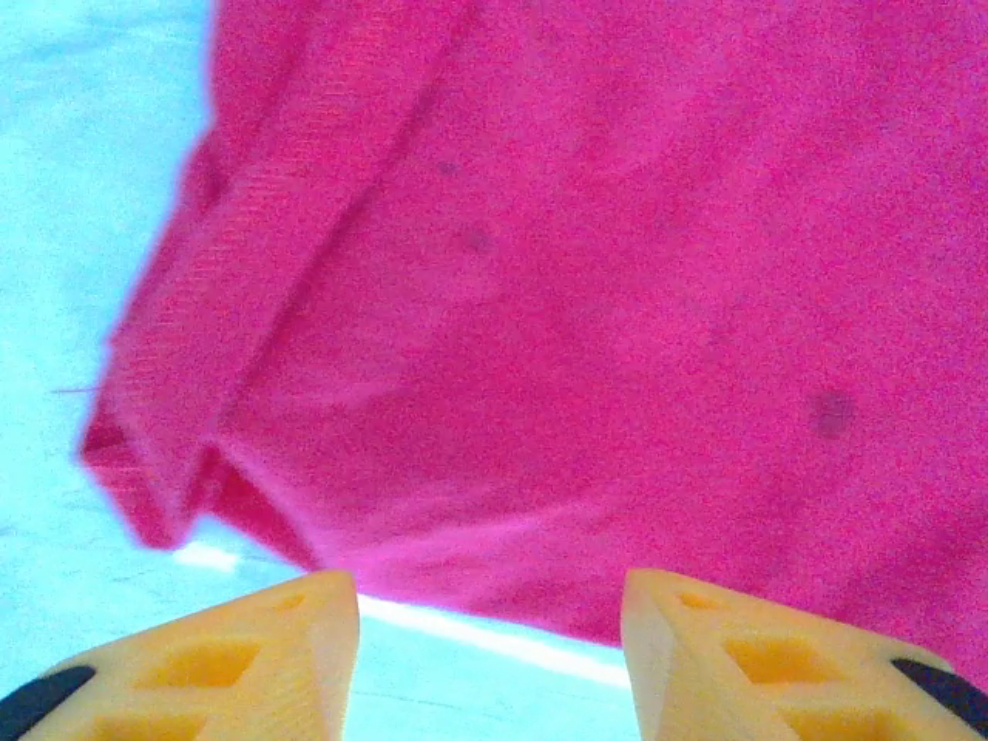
Relative to the gripper's fingertips, the cloth seen at (618, 311) is positioned 3.4 centimetres to the right, 1.7 centimetres up and 8.1 centimetres forward.
